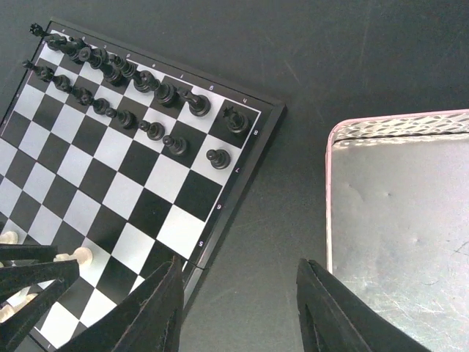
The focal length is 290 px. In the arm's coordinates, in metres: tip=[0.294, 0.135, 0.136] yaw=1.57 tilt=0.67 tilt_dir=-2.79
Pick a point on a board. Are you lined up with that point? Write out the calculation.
Board: at (133, 191)
Spot straight below the gripper: (284, 248)
Error right in the picture ≈ -0.125 m
Error up in the picture ≈ 0.047 m
Picture right, in the arm's axes = (cos(yaw), sin(yaw)) = (cos(1.57), sin(1.57)) = (0.001, 1.000)
Picture up, in the arm's axes = (-sin(yaw), cos(yaw)) = (-1.000, 0.001)
Move = error right · picture right + error up · picture up = -0.125 · (0.001, 1.000) + 0.047 · (-1.000, 0.001) = (-0.047, -0.125) m
New position = tip + move = (0.294, 0.135) + (-0.047, -0.125) = (0.247, 0.010) m
Length of the move = √((-0.047)² + (-0.125)²) = 0.134 m
Lined up (within 0.02 m)? 0.134 ≥ 0.02, so no
